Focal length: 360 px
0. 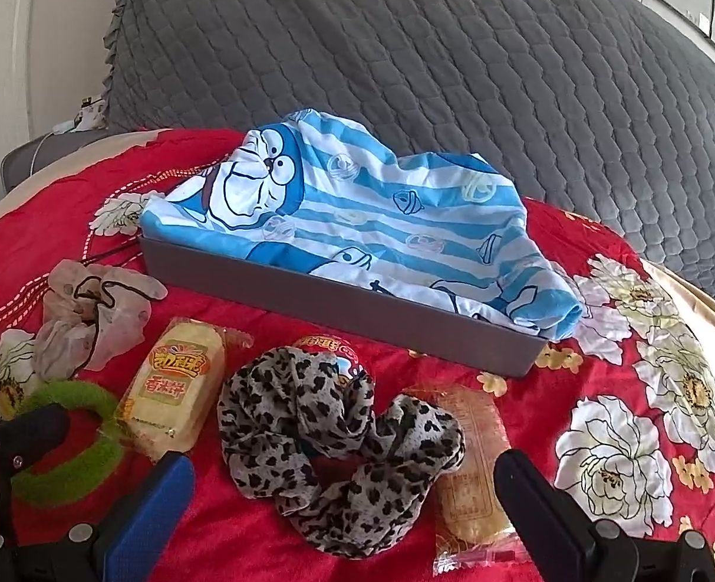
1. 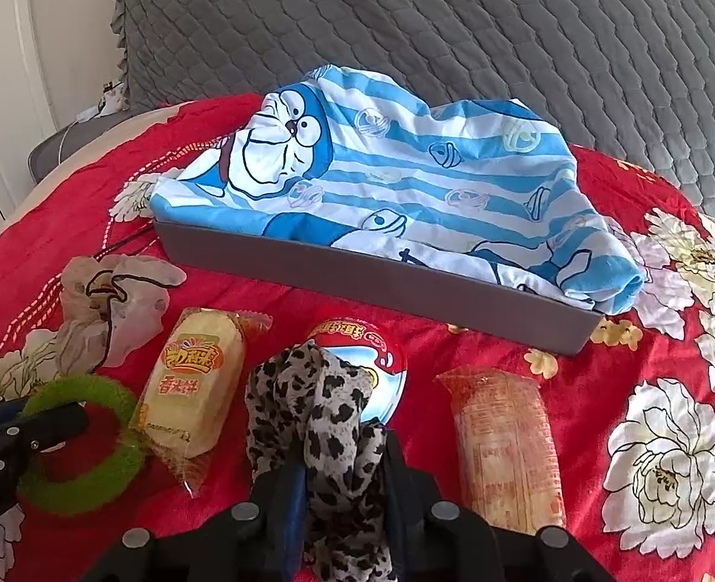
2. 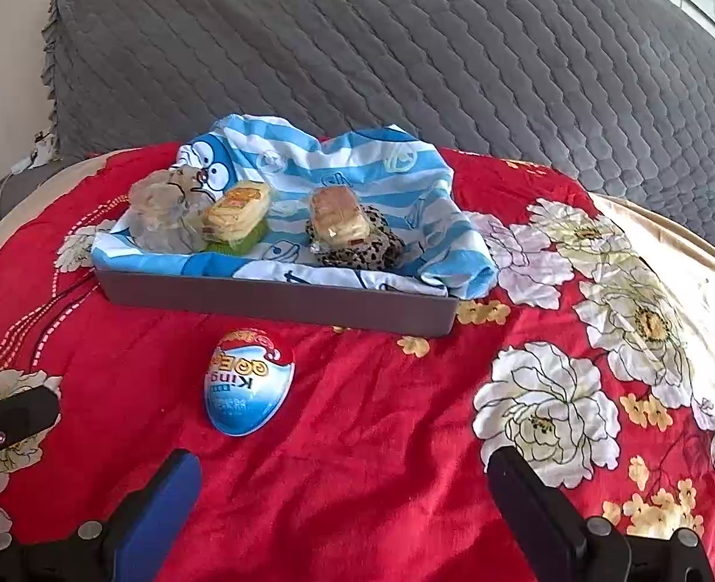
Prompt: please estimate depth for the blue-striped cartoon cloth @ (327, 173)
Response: 0.387 metres.

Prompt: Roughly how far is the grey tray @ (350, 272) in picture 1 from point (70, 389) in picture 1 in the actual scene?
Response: 0.170 metres.

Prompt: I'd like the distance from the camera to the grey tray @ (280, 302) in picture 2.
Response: 0.250 metres.

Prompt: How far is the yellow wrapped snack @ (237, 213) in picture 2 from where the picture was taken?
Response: 0.289 metres.

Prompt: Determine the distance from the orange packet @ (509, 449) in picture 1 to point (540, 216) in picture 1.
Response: 0.215 metres.

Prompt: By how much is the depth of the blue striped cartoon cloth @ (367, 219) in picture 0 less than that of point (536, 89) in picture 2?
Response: 0.175 metres.

